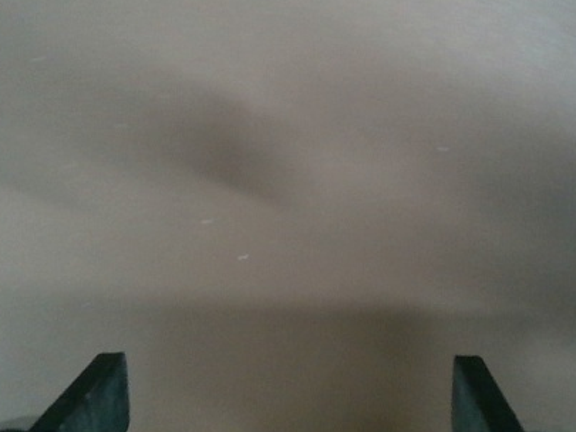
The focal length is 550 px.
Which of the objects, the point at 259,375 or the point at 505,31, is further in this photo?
the point at 259,375

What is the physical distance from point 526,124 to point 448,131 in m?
0.037

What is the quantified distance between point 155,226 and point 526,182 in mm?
179

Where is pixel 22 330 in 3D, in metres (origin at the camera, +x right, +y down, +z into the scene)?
(-0.136, 0.058, 0.295)

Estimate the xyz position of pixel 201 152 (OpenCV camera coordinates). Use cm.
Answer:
(-3.9, -2.9, 25.2)

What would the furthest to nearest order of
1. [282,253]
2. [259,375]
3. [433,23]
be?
1. [259,375]
2. [282,253]
3. [433,23]

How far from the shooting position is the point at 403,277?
11.07 inches

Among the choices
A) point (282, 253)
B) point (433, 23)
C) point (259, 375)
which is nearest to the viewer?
point (433, 23)

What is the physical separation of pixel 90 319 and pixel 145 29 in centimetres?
15.1

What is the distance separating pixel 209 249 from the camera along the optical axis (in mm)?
274

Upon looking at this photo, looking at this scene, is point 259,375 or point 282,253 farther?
point 259,375

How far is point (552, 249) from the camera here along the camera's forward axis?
0.899 ft

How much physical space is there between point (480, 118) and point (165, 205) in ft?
0.496

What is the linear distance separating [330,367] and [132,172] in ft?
0.486

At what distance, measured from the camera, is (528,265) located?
10.94 inches

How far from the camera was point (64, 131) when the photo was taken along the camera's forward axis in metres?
0.248

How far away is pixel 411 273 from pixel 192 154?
0.406 feet

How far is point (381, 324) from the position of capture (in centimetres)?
29.4

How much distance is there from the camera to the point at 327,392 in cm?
31.5

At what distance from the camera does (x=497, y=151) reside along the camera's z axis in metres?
0.251

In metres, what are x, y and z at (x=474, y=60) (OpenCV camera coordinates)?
(0.082, -0.068, 0.232)

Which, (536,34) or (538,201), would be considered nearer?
(536,34)

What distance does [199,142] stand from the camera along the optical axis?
9.83 inches
